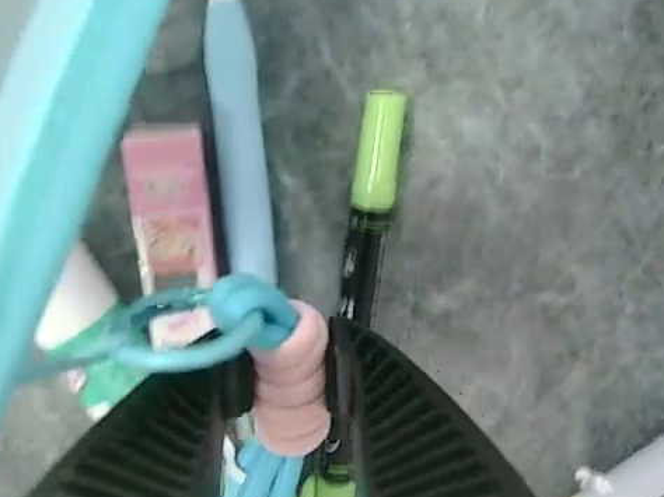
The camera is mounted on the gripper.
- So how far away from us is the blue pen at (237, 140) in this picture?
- 15.1 centimetres.
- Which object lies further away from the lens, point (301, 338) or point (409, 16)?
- Point (409, 16).
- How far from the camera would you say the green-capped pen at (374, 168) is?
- 15.2 centimetres.
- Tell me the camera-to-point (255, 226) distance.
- 15.6 centimetres.
